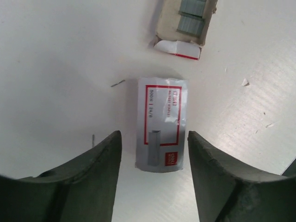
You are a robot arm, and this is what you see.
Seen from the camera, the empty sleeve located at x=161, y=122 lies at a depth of 142 millimetres.
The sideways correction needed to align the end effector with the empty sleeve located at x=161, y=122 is 5 millimetres to the right.
